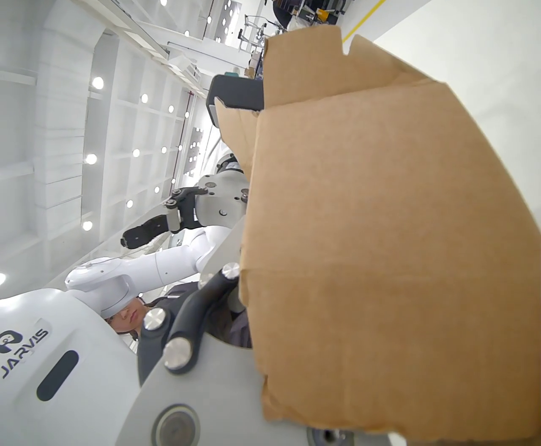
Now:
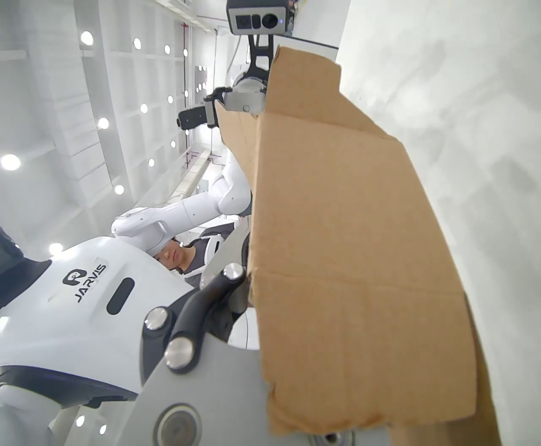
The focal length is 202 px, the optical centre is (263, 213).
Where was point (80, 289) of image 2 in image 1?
[9, 361]
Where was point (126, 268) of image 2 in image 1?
[71, 337]
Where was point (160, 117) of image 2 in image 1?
[150, 163]
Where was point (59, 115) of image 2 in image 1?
[48, 143]
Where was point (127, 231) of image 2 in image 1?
[83, 284]
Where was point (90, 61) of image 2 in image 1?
[95, 102]
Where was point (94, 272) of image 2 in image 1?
[32, 338]
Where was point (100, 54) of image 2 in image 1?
[107, 99]
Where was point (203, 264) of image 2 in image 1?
hidden
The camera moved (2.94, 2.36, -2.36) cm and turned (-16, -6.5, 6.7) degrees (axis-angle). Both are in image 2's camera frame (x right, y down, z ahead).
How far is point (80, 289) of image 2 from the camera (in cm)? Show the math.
Match in image 1: (9, 361)
Lens distortion: too large to triangulate
Depth by eye ≈ 30.6 cm
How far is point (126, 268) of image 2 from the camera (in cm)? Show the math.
Match in image 1: (71, 337)
Lens distortion: too large to triangulate
Depth by eye ≈ 37.3 cm
